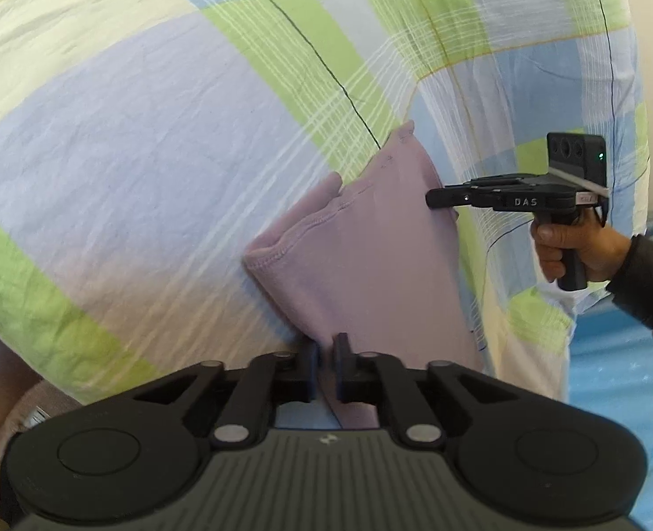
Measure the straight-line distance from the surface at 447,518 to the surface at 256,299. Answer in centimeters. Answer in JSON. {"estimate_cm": 11.9}
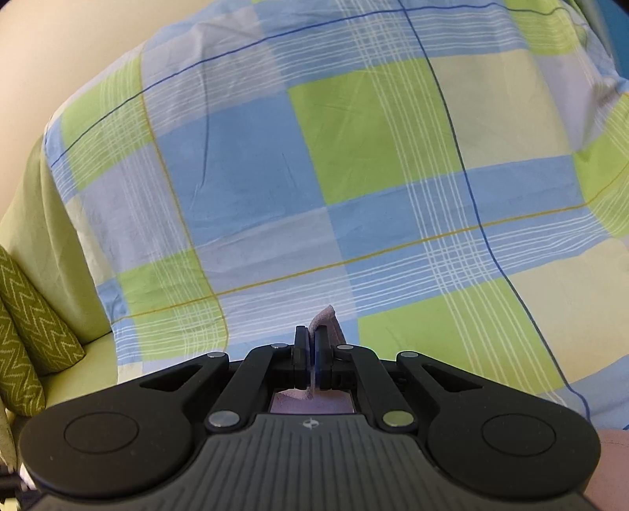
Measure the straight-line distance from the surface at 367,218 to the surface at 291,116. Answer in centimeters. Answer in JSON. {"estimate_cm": 15.1}
